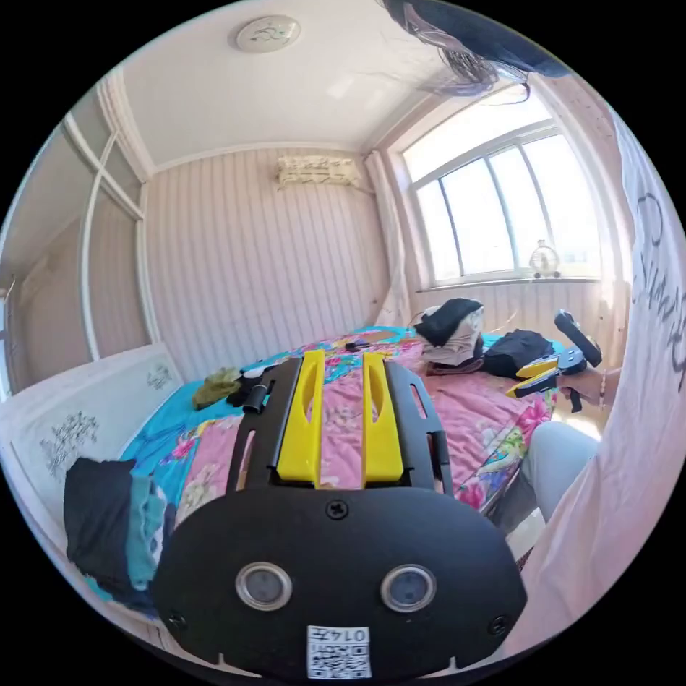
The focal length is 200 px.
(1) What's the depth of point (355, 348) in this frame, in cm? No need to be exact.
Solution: 177 cm
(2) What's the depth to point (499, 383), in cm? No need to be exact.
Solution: 69 cm
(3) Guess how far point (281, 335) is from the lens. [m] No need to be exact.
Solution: 2.27 m
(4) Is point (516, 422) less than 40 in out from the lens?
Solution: Yes
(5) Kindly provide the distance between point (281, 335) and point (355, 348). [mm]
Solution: 962 mm
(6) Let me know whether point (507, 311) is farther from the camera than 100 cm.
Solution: Yes
